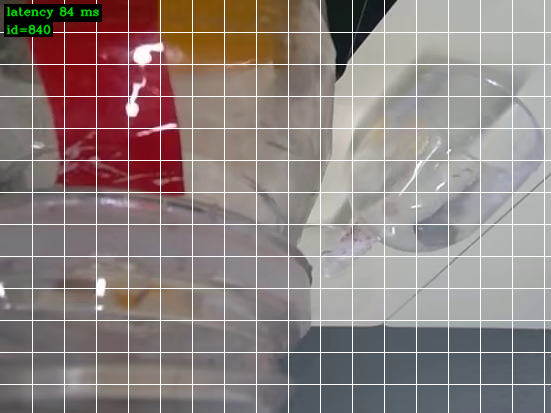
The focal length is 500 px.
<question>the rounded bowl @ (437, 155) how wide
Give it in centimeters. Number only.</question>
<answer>7.9</answer>
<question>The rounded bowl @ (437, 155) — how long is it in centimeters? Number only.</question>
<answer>14.1</answer>
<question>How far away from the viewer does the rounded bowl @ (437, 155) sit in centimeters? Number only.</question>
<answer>24.6</answer>
